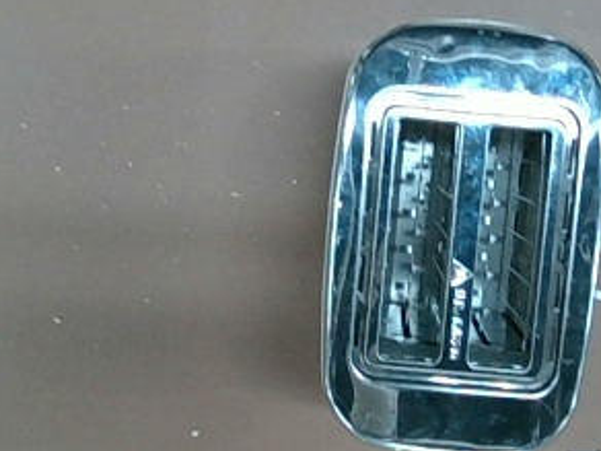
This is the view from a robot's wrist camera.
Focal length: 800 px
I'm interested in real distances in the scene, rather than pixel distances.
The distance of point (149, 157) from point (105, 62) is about 0.082 metres.
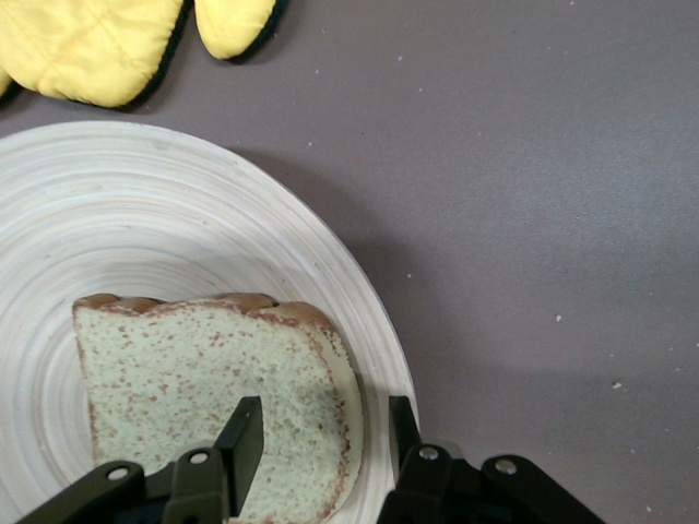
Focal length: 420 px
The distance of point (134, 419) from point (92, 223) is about 0.097 metres.
